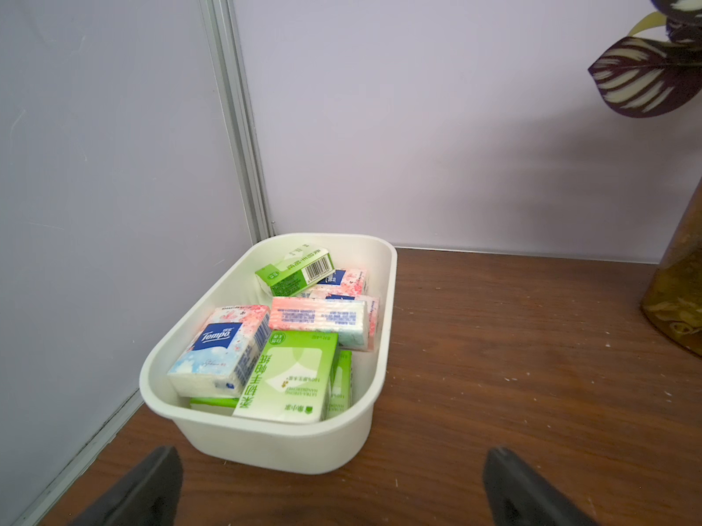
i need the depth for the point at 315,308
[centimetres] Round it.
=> About 23 cm
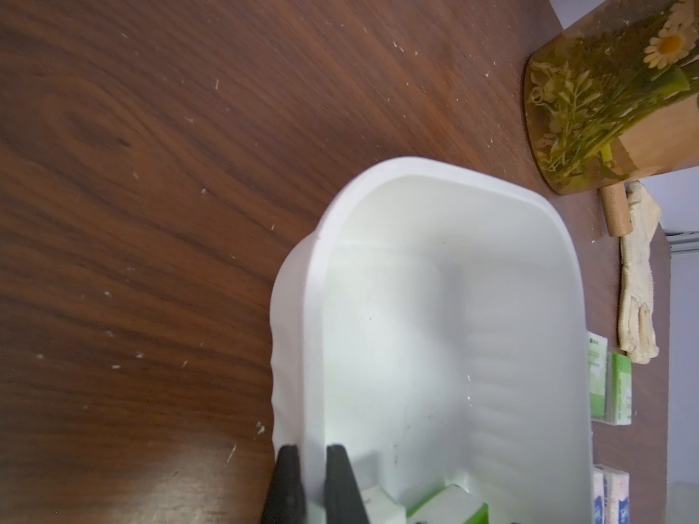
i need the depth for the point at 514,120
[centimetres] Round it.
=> About 31 cm
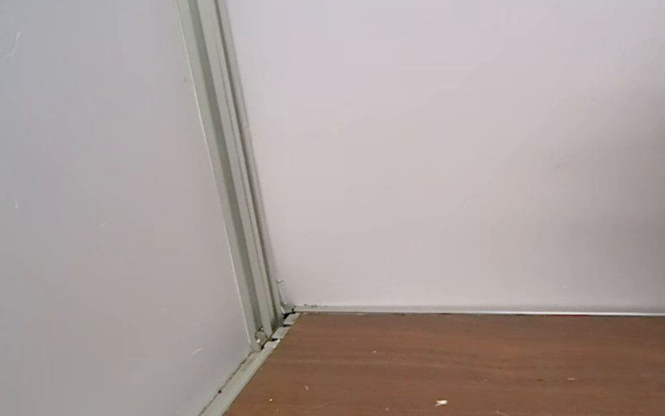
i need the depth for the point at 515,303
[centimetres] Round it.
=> About 53 cm
